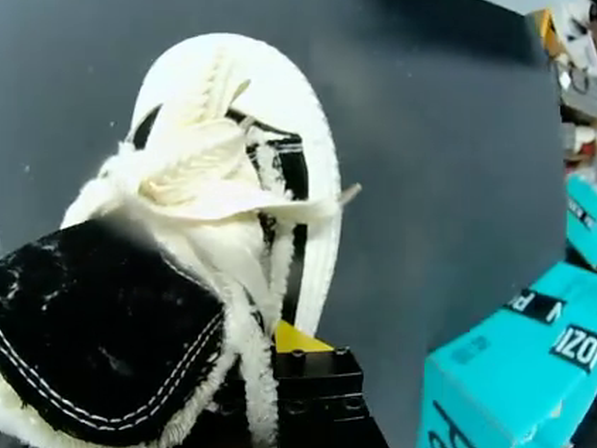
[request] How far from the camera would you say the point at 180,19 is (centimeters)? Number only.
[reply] 17.7
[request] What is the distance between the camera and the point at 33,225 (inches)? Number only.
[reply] 7.0
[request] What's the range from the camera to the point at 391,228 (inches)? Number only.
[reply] 9.6
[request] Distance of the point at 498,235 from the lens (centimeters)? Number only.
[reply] 27.8
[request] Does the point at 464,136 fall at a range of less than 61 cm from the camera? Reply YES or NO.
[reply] YES
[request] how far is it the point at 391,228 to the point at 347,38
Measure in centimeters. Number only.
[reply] 16.1
